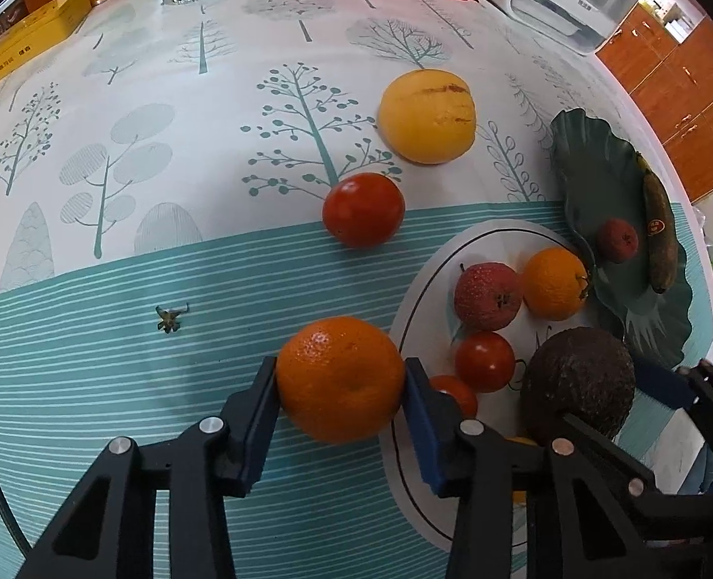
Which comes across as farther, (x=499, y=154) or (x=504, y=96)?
(x=504, y=96)

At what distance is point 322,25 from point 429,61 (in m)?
0.096

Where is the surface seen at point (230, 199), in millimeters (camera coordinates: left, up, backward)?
(61, 44, -141)

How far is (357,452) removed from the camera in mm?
124

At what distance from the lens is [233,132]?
15.1 centimetres

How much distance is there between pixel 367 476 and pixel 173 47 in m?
0.313

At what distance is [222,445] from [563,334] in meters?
0.141

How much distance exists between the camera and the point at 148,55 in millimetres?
157

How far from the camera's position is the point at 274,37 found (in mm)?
182

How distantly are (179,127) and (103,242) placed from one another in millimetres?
79

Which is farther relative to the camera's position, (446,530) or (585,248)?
(585,248)

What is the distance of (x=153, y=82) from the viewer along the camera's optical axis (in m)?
0.150

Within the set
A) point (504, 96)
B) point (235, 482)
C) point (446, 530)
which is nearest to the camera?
point (235, 482)

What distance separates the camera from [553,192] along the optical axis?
0.641 feet

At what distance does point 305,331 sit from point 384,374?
3.0 centimetres

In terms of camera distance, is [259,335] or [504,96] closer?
[259,335]

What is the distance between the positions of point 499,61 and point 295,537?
40.8cm

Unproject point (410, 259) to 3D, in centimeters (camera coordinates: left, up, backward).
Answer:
(-2.6, 1.4, -15.3)

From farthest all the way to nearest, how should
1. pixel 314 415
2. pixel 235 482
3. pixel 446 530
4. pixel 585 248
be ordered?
pixel 585 248 > pixel 446 530 > pixel 314 415 > pixel 235 482

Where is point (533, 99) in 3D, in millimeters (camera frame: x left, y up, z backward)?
(-174, 181, -231)

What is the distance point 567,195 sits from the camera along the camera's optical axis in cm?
16.0

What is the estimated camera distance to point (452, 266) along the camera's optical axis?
15.7 centimetres

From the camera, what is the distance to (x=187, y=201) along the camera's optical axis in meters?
0.136
